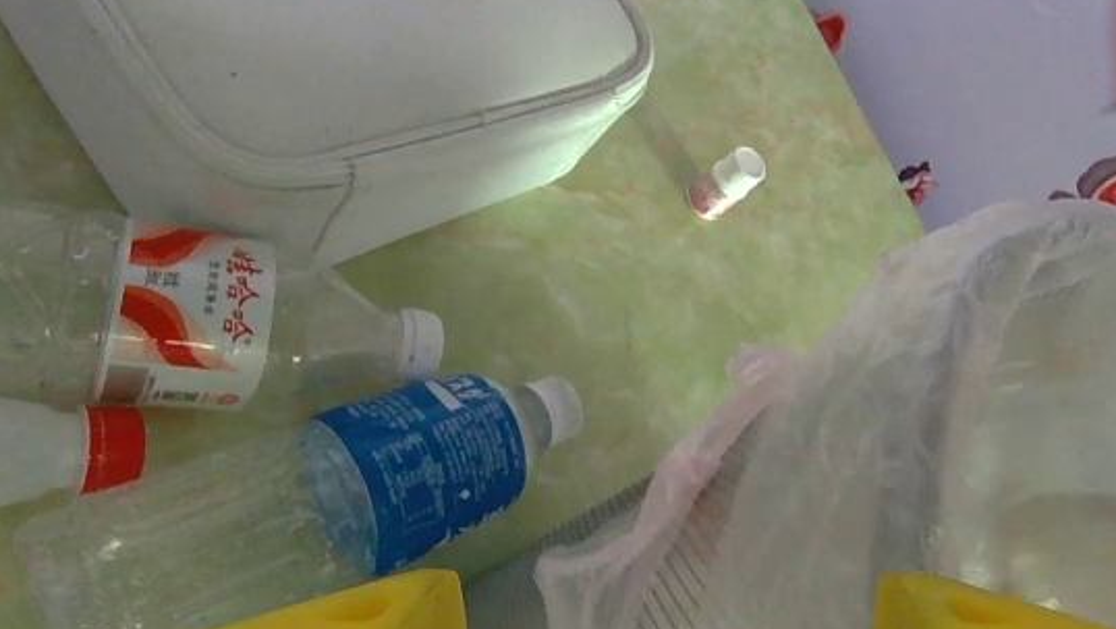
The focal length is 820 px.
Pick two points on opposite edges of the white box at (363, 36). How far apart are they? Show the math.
True size: about 28.2 cm
Opposite edges: (13, 36), (648, 36)
Size in the image = 648 - 13 = 635 px
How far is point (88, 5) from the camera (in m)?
0.275
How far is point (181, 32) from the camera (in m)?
0.287
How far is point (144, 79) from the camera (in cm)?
27.4
